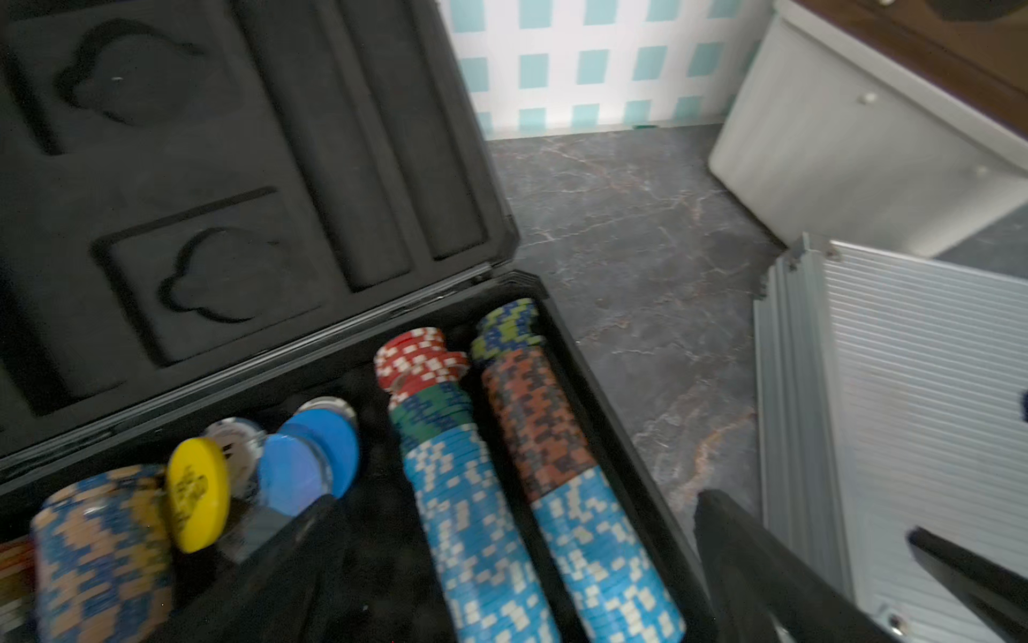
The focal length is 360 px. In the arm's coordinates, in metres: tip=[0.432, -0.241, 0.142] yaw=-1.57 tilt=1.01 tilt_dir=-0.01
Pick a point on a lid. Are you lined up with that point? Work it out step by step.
Lid: at (244, 202)
Going straight down, the gripper lands at: (516, 527)
Gap right in the image ≈ -0.151 m
Gap up in the image ≈ 0.146 m
Image right, in the arm's axes = (cos(yaw), sin(yaw)) = (cos(-1.57), sin(-1.57)) = (0.001, -1.000)
Image up, in the arm's axes = (-sin(yaw), cos(yaw)) = (1.000, 0.001)
Move = gap right · image right + gap up · image up = -0.151 · (0.001, -1.000) + 0.146 · (1.000, 0.001) = (0.146, 0.151) m
New position = tip + move = (0.432, -0.241) + (0.146, 0.151) = (0.578, -0.090) m
Length of the move = √(0.146² + 0.151²) = 0.210 m
Lined up (within 0.02 m)? 0.210 ≥ 0.02, so no
